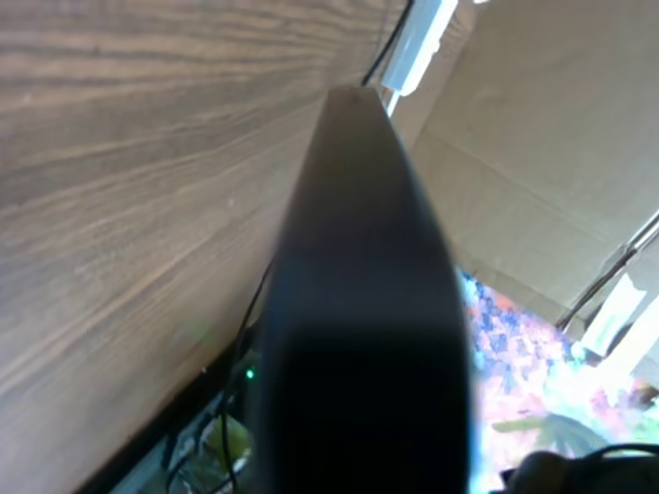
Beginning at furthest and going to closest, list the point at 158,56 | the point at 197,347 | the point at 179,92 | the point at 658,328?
the point at 658,328
the point at 197,347
the point at 179,92
the point at 158,56

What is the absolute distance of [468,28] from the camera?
68.5 cm

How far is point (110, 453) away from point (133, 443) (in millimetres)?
38

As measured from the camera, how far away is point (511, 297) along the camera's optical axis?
90.8 centimetres

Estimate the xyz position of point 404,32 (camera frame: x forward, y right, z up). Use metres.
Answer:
(0.403, 0.069, 0.196)

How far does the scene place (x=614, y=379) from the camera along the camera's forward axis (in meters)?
0.881

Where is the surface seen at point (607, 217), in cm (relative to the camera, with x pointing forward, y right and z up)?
(75.8, 49.0, 5.2)

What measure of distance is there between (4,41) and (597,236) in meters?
0.871

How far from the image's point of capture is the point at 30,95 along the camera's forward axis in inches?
5.39

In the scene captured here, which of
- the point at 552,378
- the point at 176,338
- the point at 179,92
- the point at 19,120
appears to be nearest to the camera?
the point at 19,120

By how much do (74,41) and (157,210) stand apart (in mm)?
99

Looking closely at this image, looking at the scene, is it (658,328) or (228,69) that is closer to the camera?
(228,69)

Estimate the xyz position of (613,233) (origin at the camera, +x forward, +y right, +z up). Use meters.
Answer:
(0.765, 0.505, 0.023)

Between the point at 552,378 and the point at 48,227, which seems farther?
the point at 552,378

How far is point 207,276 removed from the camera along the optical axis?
32.7cm

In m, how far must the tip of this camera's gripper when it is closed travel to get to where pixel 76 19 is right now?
0.135

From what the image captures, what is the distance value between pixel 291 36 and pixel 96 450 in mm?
313

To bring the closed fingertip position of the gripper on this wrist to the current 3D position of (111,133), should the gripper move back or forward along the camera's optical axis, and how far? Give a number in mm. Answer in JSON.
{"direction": "forward", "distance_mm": 78}

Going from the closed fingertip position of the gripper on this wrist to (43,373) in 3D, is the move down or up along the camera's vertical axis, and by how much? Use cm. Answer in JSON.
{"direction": "down", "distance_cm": 2.7}

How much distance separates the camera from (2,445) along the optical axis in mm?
225

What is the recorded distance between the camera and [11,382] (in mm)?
204

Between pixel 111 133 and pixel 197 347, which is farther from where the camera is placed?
pixel 197 347

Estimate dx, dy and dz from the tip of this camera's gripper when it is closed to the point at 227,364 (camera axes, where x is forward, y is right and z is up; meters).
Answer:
(0.405, -0.117, -0.096)

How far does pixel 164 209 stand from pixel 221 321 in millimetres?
204

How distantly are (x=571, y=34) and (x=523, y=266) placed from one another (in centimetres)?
41.9

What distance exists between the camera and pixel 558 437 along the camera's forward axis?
1.000 m

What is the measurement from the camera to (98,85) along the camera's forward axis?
156mm
